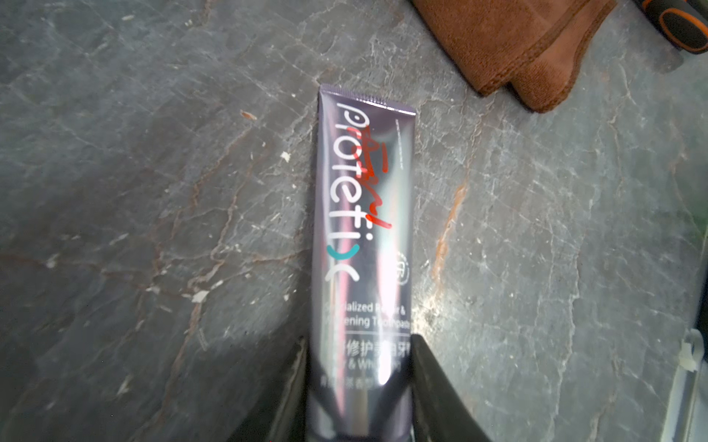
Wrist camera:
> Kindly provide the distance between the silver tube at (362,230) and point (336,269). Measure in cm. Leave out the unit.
1.7
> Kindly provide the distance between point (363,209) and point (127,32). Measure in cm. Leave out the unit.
12.9
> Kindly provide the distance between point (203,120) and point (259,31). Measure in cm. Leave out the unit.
5.6
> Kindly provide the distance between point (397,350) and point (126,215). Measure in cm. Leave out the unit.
10.9
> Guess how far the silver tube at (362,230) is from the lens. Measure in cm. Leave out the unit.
9.4
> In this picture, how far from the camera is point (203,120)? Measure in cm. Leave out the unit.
10.9
